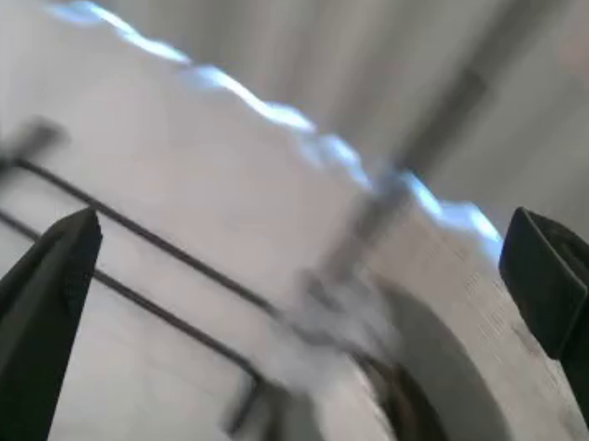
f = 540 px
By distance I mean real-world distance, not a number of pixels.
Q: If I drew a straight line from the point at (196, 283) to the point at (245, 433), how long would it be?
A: 33.4 centimetres
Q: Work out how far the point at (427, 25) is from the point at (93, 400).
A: 103.9 centimetres
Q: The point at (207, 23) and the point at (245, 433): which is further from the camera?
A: the point at (207, 23)
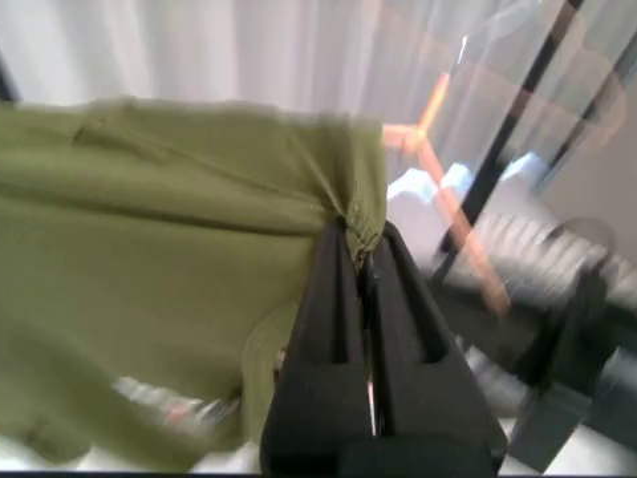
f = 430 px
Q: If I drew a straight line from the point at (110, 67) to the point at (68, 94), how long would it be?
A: 13.4 centimetres
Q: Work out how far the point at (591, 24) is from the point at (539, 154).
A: 58.1 centimetres
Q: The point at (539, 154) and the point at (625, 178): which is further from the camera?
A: the point at (539, 154)
